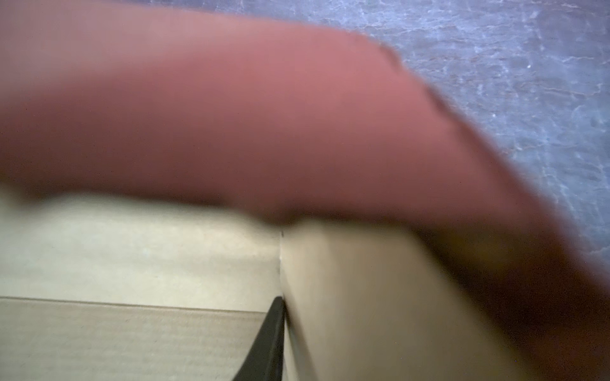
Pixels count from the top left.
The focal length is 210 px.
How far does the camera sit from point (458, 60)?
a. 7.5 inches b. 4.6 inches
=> a. 7.5 inches
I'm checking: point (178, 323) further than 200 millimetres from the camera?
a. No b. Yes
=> a. No
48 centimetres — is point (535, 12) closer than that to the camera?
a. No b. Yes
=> b. Yes
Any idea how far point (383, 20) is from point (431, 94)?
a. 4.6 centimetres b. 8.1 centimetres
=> b. 8.1 centimetres
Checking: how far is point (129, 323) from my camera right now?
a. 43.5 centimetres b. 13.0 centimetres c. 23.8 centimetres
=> b. 13.0 centimetres
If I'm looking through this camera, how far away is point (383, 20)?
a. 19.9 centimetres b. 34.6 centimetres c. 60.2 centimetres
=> a. 19.9 centimetres
